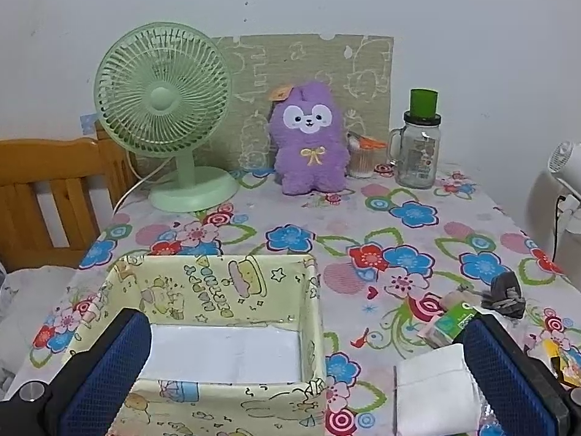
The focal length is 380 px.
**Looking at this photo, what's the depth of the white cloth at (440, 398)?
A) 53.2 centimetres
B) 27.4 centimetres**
B

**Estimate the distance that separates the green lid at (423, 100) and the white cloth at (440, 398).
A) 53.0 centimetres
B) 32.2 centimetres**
A

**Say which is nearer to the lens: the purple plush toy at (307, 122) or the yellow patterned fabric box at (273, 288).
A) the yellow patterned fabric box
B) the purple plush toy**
A

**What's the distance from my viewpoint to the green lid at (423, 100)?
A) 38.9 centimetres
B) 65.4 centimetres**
B

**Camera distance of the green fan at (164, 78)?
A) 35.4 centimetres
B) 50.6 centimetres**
B

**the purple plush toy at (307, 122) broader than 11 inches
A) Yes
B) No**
B

